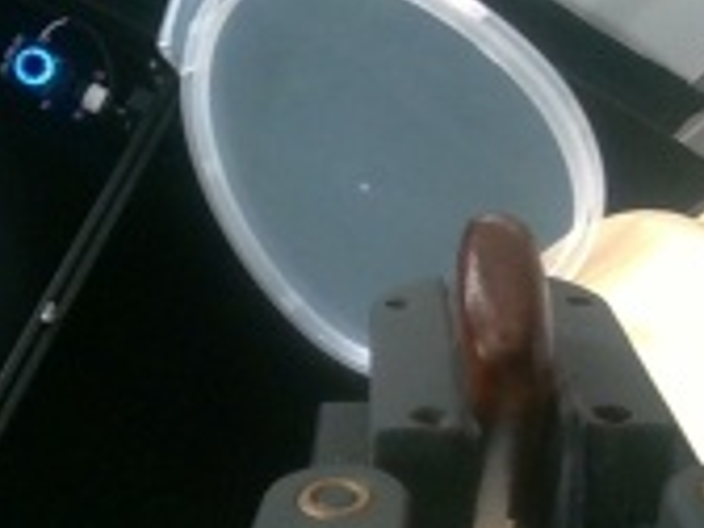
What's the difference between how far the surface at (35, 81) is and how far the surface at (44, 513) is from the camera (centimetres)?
27.7cm.
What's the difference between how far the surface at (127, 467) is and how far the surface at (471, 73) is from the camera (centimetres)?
102.2cm.
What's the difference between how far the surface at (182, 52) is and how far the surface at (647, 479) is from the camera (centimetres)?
21.6cm.
